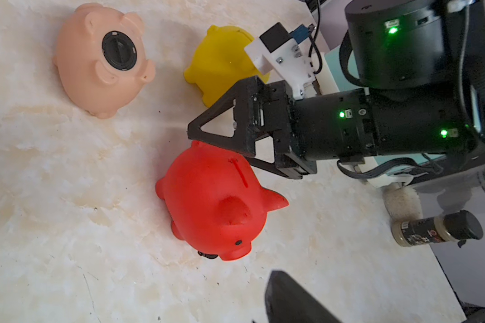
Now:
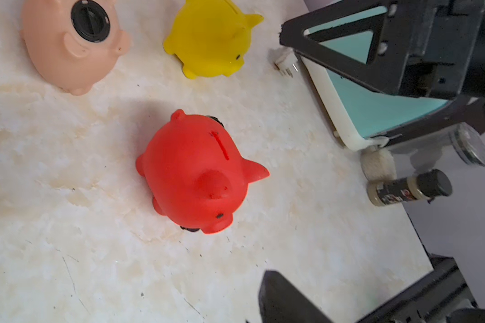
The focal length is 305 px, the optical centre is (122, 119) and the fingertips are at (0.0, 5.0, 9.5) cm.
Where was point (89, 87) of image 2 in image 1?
[113, 112]
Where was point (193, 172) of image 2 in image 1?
[212, 197]
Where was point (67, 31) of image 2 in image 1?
[98, 59]
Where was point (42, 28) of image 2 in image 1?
[74, 56]
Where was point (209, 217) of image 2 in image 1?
[228, 244]
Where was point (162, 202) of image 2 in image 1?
[181, 226]
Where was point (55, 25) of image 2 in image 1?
[87, 53]
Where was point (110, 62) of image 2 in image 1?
[135, 89]
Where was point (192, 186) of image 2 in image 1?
[212, 211]
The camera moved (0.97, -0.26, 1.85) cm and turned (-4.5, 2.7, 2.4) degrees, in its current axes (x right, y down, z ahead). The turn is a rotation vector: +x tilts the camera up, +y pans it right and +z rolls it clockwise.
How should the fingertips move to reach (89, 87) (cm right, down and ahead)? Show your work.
Match in image 1: (113, 112)
Lens distortion: small
With the camera's turn undone = (113, 112) rotated by (4.5, -2.7, -2.4) degrees = (98, 89)
Shift in x = 98 - 89 = 9 px, too small to triangulate
Estimated depth: about 34.7 cm
Right of the camera: about -3.8 cm
Down from the camera: about -3.4 cm
Offset = (right, down, depth) - fingertips = (-3.8, -3.4, 34.7) - (0.0, 5.0, 9.5) = (-3.8, -8.4, 25.2) cm
Is that point where the fingertips would close? no
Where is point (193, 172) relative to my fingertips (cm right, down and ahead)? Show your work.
Match in image 1: (212, 197)
Lens distortion: small
With the camera's turn undone = (212, 197) rotated by (4.5, -2.7, -2.4) degrees = (198, 168)
Shift in x = 198 - 193 = 5 px, too small to triangulate
Estimated depth: about 29.5 cm
Right of the camera: about 6.9 cm
Down from the camera: about 4.8 cm
Offset = (right, down, depth) - fingertips = (6.9, 4.8, 29.5) - (0.0, 5.0, 9.5) = (6.9, -0.2, 20.0) cm
Is that point where the fingertips would close? no
